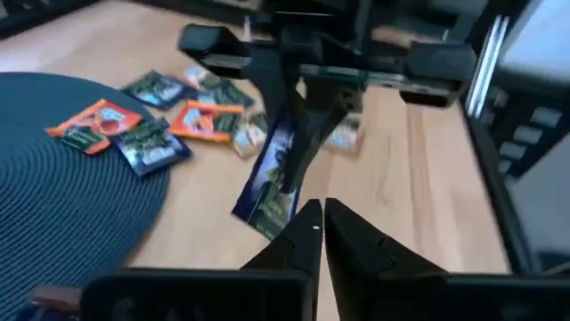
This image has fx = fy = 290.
Distance (point (325, 185), the tea sachets at pixel (152, 144)): 19.6 cm.
the tea sachets at pixel (152, 144) behind point (449, 54) (depth): 16.4 cm.
line length point (449, 54) to point (469, 143): 32.7 cm.
viewer distance to point (311, 21): 17.4 cm.
farther target (point (325, 185), point (469, 143)): Point (469, 143).
est. distance point (19, 235) to point (311, 21): 28.0 cm.
